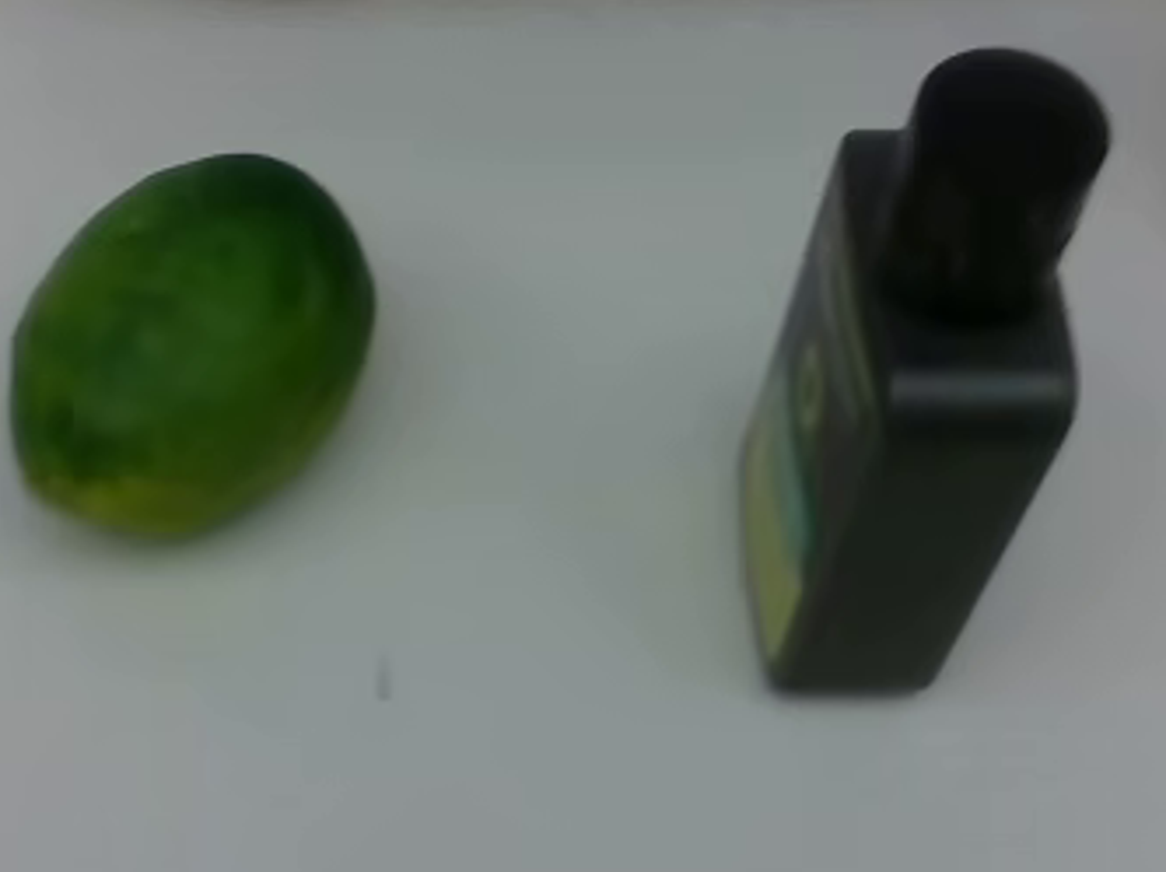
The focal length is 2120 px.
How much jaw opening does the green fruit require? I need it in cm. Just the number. 8.1
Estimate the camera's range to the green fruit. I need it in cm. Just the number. 38.8
